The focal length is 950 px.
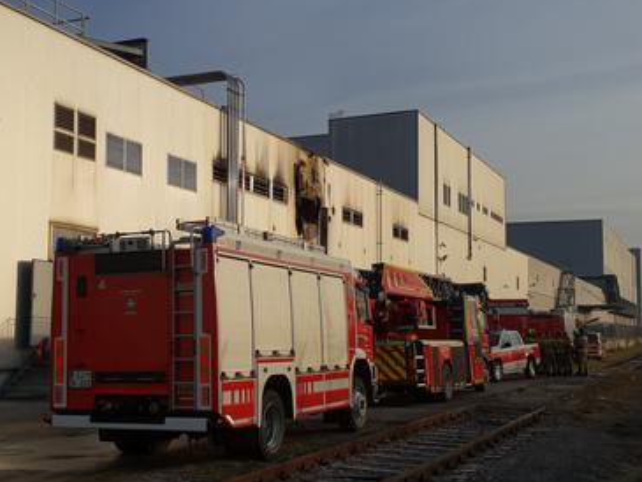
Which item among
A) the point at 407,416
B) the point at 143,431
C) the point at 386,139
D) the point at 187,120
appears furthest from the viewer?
the point at 386,139

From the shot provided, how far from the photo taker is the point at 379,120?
5886 cm

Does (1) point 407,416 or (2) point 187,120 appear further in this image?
(2) point 187,120

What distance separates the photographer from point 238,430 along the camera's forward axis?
12416 mm

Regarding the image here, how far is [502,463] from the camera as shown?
44.2 feet

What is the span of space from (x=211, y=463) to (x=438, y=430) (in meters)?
6.03

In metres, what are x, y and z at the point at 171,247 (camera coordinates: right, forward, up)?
(-1.90, 12.00, -0.08)

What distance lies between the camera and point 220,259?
1192 centimetres

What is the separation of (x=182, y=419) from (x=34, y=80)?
15864 millimetres

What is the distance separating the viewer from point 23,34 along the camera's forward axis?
81.0 feet

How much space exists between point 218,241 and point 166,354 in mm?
1565

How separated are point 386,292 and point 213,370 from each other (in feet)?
37.9

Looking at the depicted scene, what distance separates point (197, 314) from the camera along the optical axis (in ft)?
38.3

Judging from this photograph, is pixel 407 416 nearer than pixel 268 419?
No

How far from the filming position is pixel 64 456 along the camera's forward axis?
13.7 metres

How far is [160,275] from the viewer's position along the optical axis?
39.2 ft

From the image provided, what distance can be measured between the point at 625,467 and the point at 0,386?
1613 cm

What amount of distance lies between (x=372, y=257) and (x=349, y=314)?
32.1 meters

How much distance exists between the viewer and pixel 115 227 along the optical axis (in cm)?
2766

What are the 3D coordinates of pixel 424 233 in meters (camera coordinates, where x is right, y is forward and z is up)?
(6.13, 57.84, 0.46)

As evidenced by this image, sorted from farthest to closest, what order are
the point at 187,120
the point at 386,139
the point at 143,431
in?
the point at 386,139
the point at 187,120
the point at 143,431

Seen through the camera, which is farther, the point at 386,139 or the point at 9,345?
the point at 386,139

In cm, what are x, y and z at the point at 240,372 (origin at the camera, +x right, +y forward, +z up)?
(-103, 1213, -168)
